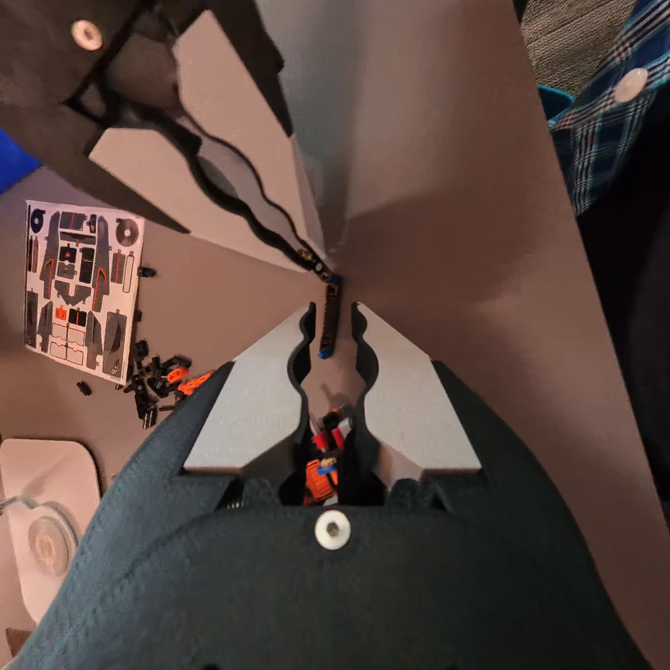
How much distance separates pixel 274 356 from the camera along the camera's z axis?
97 millimetres

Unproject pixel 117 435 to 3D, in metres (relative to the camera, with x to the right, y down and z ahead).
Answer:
(-0.207, 0.095, 0.268)

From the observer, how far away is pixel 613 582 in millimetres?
150

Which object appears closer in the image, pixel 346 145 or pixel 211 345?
pixel 346 145

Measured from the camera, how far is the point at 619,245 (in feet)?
0.47

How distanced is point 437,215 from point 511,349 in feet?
0.29

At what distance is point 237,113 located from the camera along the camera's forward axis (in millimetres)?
104

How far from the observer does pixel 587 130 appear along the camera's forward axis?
151 millimetres

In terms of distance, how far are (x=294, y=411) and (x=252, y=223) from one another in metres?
0.10

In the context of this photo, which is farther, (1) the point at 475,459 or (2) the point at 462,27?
(2) the point at 462,27

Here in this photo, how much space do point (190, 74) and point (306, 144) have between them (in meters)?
0.10

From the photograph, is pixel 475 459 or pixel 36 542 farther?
pixel 36 542

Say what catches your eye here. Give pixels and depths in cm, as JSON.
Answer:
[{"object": "beam", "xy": [329, 322], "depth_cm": 18.3}, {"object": "sticker sheet", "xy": [80, 290], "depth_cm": 26.3}]

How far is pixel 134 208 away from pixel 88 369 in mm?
224

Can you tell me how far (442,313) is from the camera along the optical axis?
168mm

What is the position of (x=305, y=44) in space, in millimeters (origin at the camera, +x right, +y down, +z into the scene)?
(-19, -187, 181)

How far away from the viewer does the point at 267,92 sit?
102 mm

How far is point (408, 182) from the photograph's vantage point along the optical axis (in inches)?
6.62
